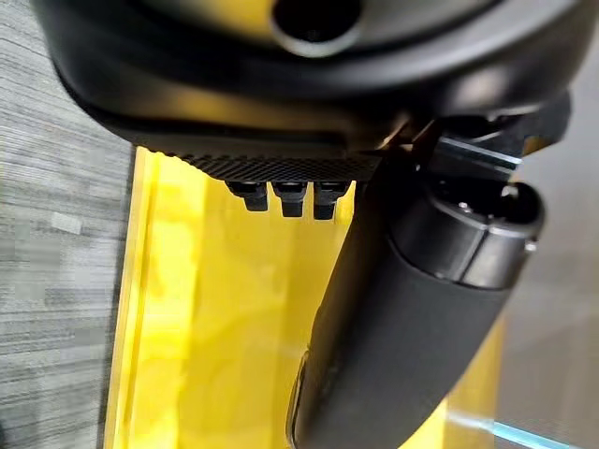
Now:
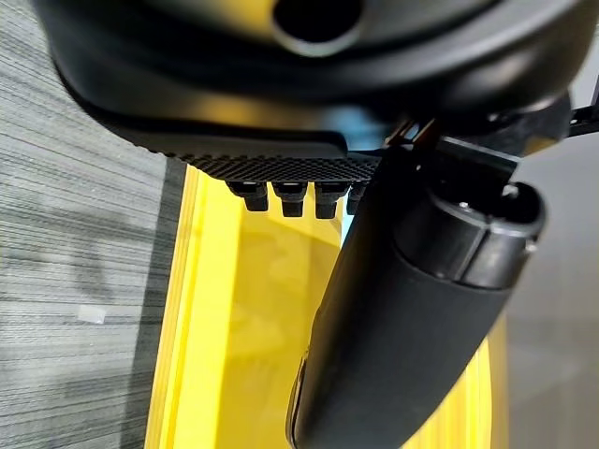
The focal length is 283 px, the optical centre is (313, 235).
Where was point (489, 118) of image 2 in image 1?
on the gripper
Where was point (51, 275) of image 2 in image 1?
[25, 174]
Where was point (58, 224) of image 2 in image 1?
[28, 122]
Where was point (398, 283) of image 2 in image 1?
on the gripper
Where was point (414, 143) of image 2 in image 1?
on the gripper
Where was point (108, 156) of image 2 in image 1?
hidden
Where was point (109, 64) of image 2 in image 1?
on the gripper
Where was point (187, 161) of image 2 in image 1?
on the gripper
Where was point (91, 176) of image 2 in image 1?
hidden
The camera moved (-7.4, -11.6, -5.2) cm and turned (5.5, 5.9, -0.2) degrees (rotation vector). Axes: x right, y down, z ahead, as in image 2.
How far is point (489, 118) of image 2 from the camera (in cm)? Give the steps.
In image 1: it moves with the camera, so can't triangulate
Depth ≈ 5.3 cm
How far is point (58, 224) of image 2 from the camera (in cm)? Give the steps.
In image 1: (28, 122)
Lens distortion: small
Corrected for the turn = (28, 122) rotated by (-5.5, -5.9, 0.2) degrees = (-25, 140)
Parallax in y = 140 - 224 = -84 px
Pixels from centre = 140 - 235 = -95 px
Depth = (focal length · move down - pixels from centre · move ahead) / parallax = (283 · (-11.6) - (-95) · (-5.2)) / (-84) = (-3282.8 - 494) / (-84) = -3776.8 / (-84) = 45.0 cm
